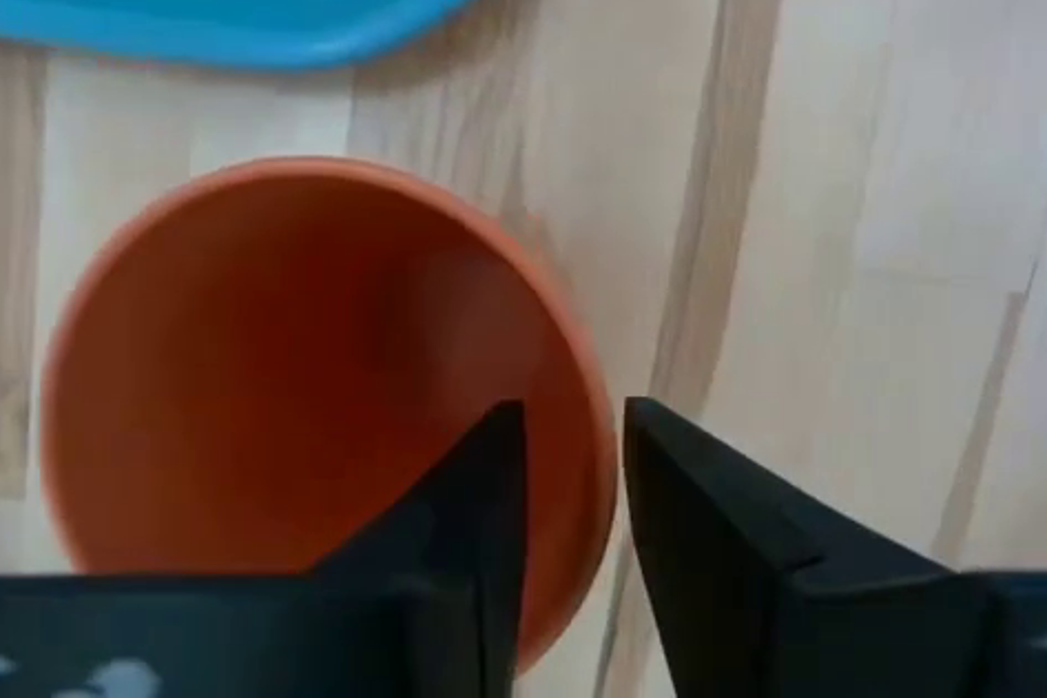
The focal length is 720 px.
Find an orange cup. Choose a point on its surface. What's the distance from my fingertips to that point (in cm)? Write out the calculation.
Where the fingertips would meet: pixel (573, 431), depth: about 11.0 cm
Orange cup: pixel (311, 313), depth: about 14.7 cm
Ahead = object depth - fingertip depth = 14.7 - 11.0 = 3.7 cm
Right of the fingertips: about -5.0 cm
Down from the fingertips: about -1.7 cm
Straight-line distance = sqrt(ahead^2 + right^2 + down^2) = sqrt(3.7^2 + (-5.0)^2 + (-1.7)^2) = 6.4 cm
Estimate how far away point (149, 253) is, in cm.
9.6
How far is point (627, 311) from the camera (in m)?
0.179
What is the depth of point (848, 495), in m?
0.179
